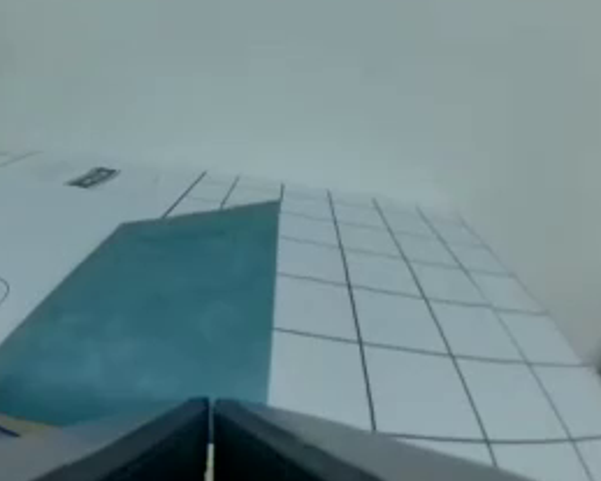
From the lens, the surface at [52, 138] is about 18.6 inches away.
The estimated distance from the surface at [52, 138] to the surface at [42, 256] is 14.1 inches.
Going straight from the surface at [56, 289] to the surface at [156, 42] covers 15.1 inches.
